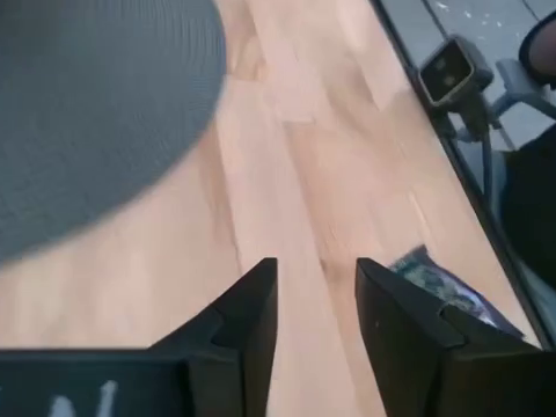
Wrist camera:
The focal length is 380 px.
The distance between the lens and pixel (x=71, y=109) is 7.6 in.
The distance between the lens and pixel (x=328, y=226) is 8.8 in.
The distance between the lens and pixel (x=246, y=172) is 8.6 in.
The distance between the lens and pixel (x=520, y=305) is 10.0 in.
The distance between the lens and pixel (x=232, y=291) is 3.2 in.
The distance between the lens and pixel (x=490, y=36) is 106.2 in.
